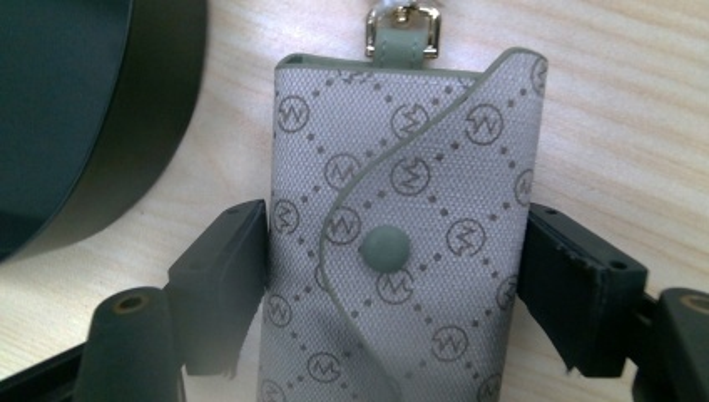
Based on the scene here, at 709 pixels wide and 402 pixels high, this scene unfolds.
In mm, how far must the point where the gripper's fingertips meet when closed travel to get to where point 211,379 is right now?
75

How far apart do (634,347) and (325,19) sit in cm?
10.1

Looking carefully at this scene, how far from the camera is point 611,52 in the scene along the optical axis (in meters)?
0.094

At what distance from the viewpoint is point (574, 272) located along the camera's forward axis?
0.216 feet

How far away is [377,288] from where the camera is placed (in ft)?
0.261

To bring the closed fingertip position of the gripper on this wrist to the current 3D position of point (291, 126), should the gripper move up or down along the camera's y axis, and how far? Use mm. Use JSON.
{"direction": "up", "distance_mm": 24}

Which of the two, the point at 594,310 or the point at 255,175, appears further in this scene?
the point at 255,175

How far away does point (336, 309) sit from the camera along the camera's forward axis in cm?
8.6

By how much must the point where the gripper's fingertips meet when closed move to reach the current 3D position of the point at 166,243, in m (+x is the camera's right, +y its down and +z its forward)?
(-0.067, 0.007, 0.001)

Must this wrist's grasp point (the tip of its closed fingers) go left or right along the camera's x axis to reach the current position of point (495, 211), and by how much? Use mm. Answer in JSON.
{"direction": "right", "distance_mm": 22}

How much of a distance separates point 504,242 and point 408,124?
33mm

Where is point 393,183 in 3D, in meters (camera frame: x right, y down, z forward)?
(0.008, -0.004, 0.077)

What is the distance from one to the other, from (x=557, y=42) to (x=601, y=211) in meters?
0.047

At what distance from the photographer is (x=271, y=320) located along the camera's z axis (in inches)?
3.66

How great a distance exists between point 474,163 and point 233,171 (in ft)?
0.225

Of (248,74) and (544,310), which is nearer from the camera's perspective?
(544,310)

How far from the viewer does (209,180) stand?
0.357 ft

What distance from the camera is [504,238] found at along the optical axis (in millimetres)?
79

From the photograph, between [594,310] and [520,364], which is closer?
[594,310]

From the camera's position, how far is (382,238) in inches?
3.02

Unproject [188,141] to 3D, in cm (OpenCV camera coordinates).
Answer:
(-4.9, -1.8, 10.8)

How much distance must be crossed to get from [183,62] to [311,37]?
3.5 cm

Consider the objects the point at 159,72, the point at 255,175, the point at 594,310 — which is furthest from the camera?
the point at 255,175

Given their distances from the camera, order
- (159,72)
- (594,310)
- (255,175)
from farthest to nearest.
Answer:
(255,175) → (159,72) → (594,310)

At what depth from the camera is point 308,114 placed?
0.271 ft

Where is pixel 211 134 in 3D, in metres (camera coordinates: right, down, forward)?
(-0.042, -0.019, 0.107)
